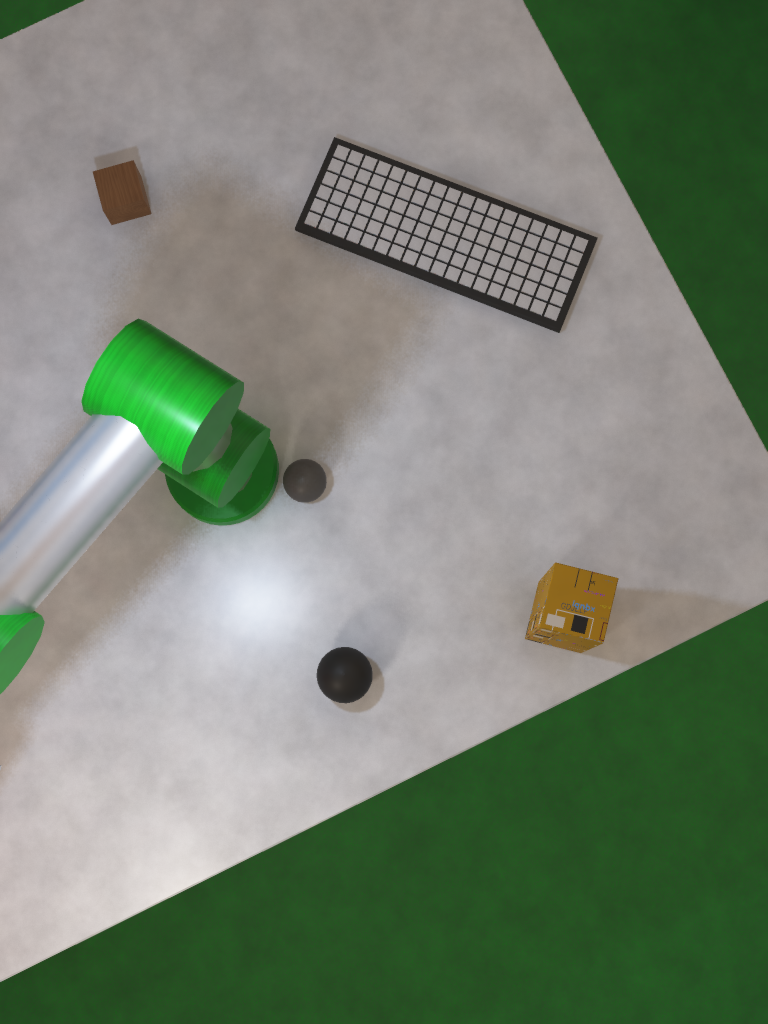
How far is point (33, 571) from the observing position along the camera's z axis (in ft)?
4.449

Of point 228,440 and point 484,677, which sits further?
point 484,677

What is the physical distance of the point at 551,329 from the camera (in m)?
1.802

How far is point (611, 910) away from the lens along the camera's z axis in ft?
8.344

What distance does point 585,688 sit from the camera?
1.741m

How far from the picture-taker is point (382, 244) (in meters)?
1.810

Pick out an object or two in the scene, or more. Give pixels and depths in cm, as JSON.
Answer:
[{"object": "ball", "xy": [344, 675], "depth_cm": 168.2}, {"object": "box", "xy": [571, 608], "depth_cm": 154.2}]

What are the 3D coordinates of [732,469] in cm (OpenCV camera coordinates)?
(42.8, -5.2, 177.6)

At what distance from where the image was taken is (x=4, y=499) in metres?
1.789

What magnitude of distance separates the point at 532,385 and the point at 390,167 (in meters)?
0.330

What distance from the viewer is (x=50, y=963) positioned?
2550mm

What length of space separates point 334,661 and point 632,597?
373 millimetres

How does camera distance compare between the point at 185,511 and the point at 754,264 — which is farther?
the point at 754,264

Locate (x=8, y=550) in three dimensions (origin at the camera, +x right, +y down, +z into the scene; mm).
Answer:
(-351, 36, 1352)

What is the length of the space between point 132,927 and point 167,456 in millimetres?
1469

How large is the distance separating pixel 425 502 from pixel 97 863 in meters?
0.585

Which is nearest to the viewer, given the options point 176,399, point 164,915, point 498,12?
point 176,399

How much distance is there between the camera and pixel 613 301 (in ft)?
5.940
